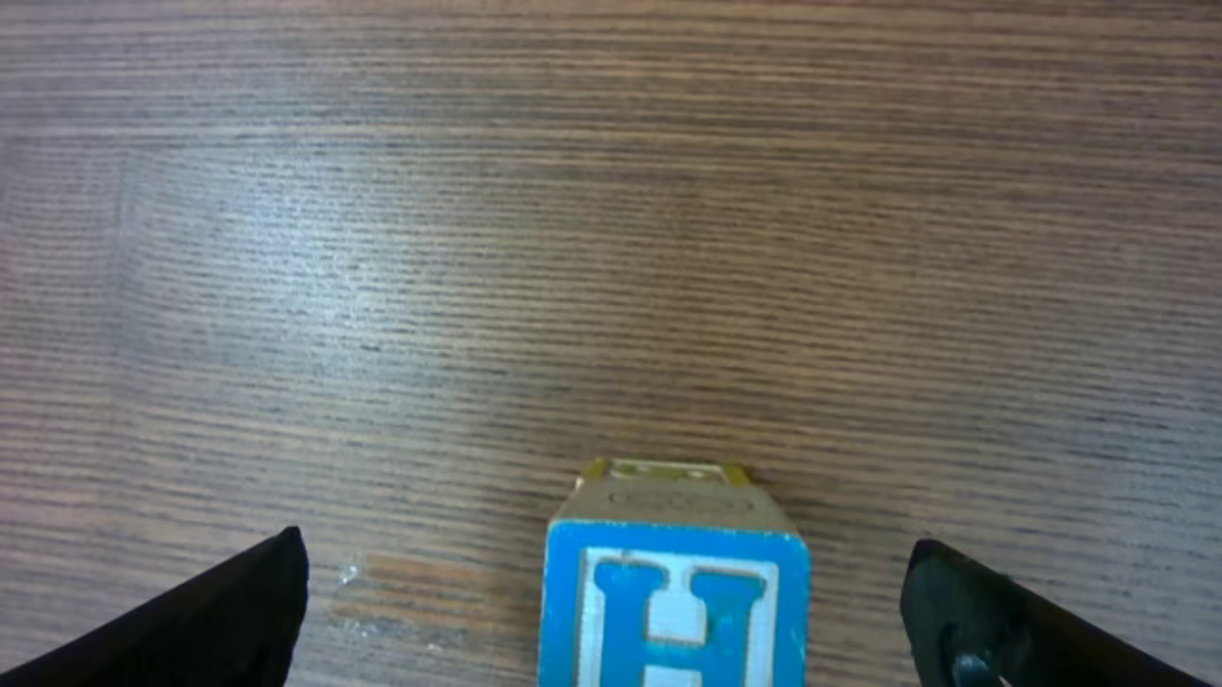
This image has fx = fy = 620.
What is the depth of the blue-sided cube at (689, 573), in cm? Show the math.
Physical size ≈ 3.0 cm
Edges: (545, 573), (810, 573)
Size in the image = 810 - 545 = 265 px
Distance from the camera = focal length * physical size / size in the image = 620 * 3.0 / 265 = 7.0 cm
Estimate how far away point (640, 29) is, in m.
0.135
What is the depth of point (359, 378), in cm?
13.8
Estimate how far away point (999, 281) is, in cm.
12.4
